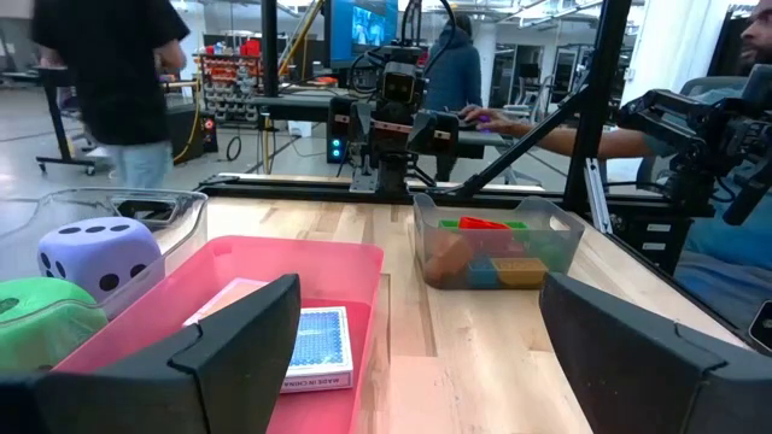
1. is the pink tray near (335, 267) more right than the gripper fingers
nope
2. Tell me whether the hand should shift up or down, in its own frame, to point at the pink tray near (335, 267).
down
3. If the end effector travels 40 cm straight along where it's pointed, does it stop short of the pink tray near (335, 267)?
nope
